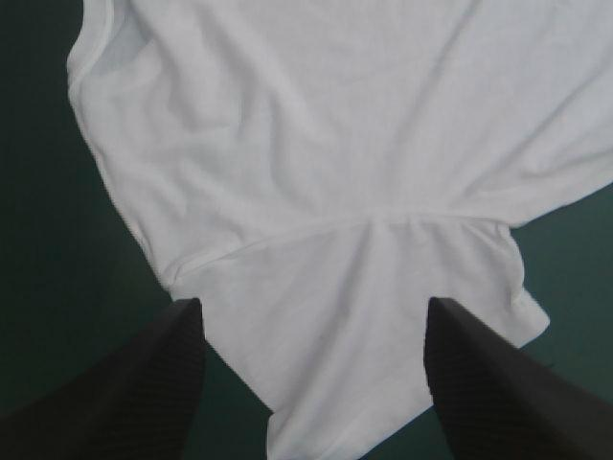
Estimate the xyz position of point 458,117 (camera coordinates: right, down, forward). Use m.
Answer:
(0.098, -0.058, 0.306)

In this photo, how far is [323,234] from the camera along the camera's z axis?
0.321 meters

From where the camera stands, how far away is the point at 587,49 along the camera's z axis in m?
0.291

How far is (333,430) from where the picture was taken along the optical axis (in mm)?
292

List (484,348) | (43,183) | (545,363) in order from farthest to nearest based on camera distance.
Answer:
(43,183), (545,363), (484,348)

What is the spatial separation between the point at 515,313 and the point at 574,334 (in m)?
0.032

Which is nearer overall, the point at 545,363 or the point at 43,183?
the point at 545,363

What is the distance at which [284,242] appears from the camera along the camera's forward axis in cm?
32.7

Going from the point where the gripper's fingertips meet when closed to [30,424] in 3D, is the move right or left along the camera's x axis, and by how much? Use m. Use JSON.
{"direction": "left", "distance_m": 0.041}

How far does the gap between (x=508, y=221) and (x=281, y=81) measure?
180mm

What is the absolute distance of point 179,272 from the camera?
338mm

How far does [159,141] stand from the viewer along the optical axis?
0.361 metres

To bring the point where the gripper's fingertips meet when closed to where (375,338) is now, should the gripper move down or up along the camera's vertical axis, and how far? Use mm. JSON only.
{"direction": "down", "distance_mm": 51}

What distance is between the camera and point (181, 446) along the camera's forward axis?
0.106 meters

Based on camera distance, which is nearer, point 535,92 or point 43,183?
point 535,92

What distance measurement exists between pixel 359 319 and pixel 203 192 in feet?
0.471

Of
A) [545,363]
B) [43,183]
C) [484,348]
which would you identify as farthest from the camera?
[43,183]

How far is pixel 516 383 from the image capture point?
0.261 ft

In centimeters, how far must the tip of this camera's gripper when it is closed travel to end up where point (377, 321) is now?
19.1

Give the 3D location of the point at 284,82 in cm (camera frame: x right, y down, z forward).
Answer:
(-1.5, -9.0, 34.0)

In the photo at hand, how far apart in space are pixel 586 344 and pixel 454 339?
0.223m

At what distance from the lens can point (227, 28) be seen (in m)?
0.356

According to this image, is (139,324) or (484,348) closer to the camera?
(484,348)

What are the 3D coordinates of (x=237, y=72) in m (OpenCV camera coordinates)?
(-0.051, -0.100, 0.350)

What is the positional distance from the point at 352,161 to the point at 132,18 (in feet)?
0.711

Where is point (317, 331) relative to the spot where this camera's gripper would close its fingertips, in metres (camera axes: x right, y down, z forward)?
(0.006, 0.049, 0.191)

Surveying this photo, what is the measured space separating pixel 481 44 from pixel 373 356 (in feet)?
0.686
